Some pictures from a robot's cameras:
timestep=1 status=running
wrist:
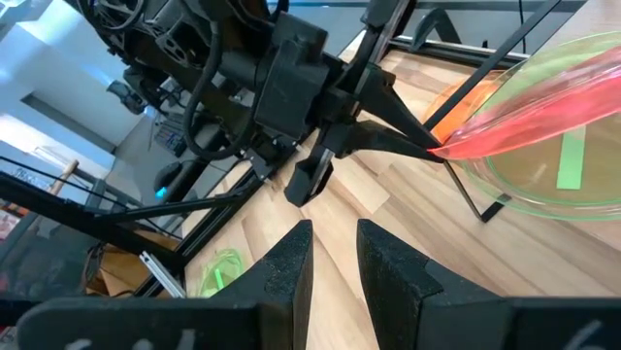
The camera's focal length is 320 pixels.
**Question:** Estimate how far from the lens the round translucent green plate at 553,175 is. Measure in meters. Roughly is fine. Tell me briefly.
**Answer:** 0.2 m.

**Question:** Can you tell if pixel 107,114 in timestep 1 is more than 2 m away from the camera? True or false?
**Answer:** True

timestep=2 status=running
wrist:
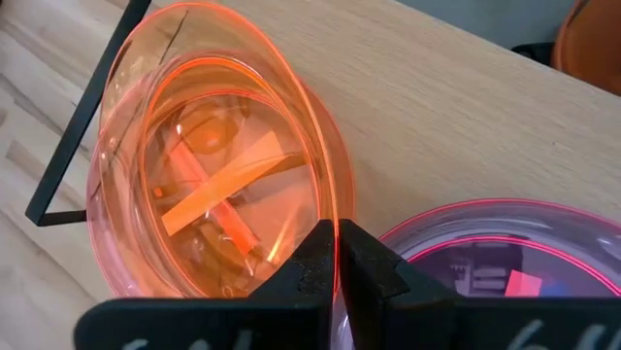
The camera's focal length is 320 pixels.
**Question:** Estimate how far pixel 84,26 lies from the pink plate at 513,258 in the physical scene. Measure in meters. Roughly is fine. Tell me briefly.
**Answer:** Around 0.5 m, point to point.

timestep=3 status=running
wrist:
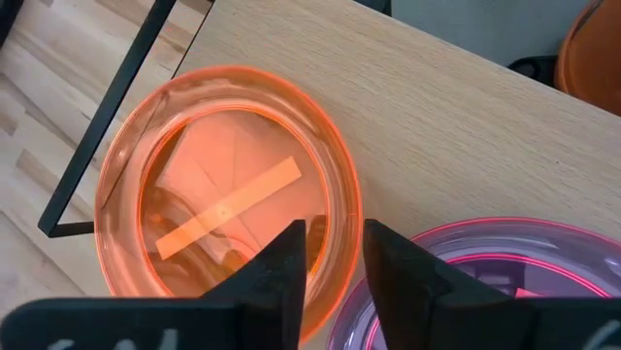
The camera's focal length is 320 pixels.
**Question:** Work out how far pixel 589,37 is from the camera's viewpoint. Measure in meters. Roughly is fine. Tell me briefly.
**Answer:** It's about 0.8 m away.

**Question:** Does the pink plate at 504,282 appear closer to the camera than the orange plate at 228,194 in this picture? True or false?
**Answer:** True

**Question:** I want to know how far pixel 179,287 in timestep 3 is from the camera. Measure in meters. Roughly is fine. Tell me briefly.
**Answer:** It's 0.2 m away.

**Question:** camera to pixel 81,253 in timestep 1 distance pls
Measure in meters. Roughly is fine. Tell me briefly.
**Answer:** Estimated at 1.2 m.

